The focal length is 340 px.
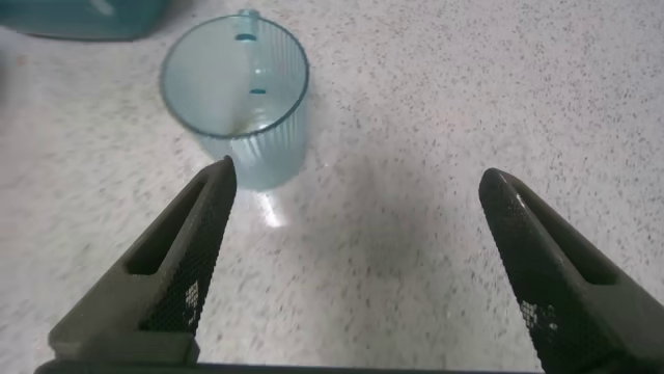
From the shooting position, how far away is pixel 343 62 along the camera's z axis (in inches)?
12.82

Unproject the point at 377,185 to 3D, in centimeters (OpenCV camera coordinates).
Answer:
(4.0, -0.4, 28.5)

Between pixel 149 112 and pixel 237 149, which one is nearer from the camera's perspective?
pixel 237 149

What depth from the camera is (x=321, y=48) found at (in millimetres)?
330

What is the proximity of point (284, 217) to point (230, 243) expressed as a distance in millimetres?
47

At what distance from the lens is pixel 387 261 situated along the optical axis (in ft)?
0.869

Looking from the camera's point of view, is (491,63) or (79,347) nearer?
(79,347)

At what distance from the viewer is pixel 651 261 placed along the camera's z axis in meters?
0.272

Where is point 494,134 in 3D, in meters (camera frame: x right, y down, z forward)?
(0.150, -0.051, 0.306)

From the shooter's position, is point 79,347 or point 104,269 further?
point 104,269

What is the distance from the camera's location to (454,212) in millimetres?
280

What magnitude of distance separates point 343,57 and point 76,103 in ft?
0.814

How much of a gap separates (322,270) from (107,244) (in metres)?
0.168

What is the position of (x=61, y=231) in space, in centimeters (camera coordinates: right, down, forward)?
(-21.1, 3.2, 26.2)

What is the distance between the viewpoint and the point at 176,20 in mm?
334

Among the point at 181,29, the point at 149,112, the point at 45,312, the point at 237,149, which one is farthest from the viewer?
the point at 181,29

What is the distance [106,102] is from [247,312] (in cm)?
22.6

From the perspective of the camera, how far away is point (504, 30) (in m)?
0.347

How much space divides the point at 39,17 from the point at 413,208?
0.343 meters

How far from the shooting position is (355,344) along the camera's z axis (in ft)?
0.802

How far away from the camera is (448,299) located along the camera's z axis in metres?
0.257

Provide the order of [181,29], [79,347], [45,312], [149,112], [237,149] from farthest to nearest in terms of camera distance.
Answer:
[181,29]
[149,112]
[45,312]
[237,149]
[79,347]

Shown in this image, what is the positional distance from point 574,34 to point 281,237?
1.198 ft
